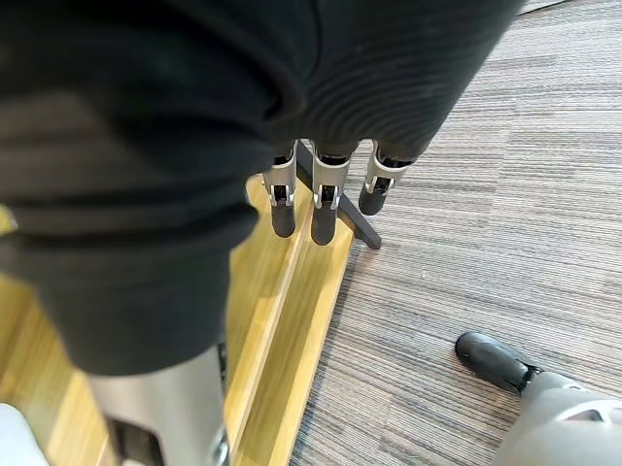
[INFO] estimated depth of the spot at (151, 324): 0.05 m
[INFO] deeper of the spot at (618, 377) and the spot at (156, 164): the spot at (618, 377)
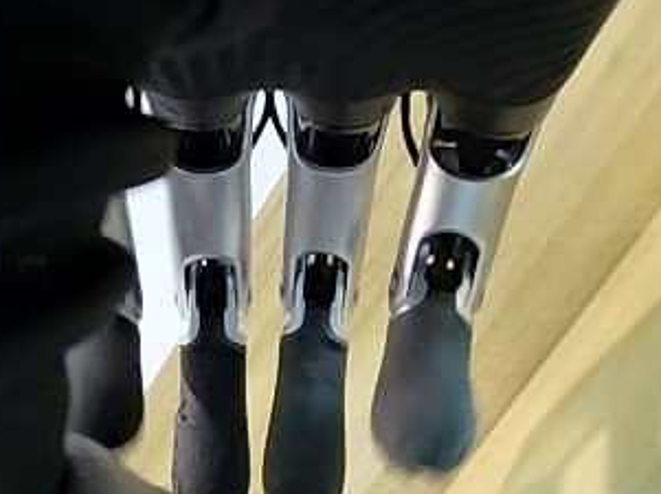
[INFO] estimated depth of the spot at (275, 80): 0.08 m
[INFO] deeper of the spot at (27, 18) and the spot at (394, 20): the spot at (394, 20)
